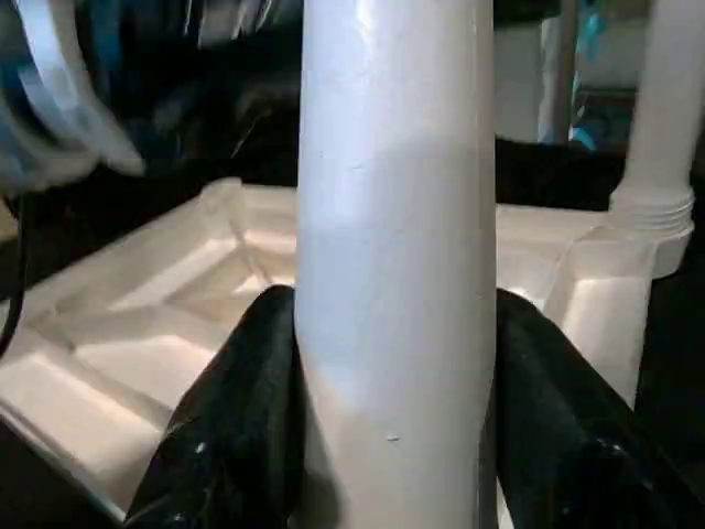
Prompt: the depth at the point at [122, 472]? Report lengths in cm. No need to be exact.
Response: approx. 23 cm

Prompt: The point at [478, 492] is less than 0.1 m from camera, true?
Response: yes

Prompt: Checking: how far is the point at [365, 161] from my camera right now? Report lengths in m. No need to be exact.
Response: approx. 0.08 m

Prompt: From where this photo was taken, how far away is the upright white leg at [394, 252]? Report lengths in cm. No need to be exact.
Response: approx. 8 cm

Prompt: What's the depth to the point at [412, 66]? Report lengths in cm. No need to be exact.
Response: approx. 8 cm

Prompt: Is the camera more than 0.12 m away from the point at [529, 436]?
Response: no

